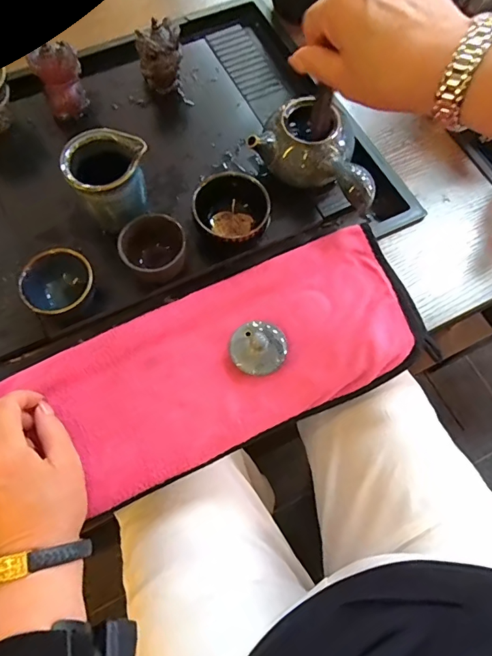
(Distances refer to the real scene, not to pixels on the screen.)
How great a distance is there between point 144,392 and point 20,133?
1.154 feet

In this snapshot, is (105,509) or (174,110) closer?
(105,509)

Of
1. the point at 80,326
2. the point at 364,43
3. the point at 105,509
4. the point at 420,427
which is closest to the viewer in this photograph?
the point at 364,43

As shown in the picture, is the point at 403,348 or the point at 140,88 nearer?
the point at 403,348

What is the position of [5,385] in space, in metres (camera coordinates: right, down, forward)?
(-0.202, 0.048, 0.380)

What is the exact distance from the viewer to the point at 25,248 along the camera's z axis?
0.46 meters

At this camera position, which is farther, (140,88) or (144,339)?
(140,88)

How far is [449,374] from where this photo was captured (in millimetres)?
955

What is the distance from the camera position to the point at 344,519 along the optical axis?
0.46 m

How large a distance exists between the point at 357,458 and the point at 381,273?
0.19 m

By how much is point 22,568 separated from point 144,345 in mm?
186

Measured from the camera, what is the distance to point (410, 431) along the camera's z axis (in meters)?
0.48

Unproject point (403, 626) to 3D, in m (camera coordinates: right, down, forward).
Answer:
(0.098, 0.185, 0.281)

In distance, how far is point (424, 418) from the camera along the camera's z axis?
501mm

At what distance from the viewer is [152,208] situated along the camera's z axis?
477mm

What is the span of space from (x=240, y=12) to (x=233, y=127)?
0.622ft

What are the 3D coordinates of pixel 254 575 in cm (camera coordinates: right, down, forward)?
(0.8, 22.7, 41.6)

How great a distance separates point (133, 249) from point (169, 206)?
0.08m

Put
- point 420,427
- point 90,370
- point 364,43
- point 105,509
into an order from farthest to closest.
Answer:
point 420,427
point 90,370
point 105,509
point 364,43

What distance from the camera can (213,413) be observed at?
0.38 metres

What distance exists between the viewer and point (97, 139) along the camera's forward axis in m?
0.40

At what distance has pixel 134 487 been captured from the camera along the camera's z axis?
36.4cm

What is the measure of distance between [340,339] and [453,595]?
206mm
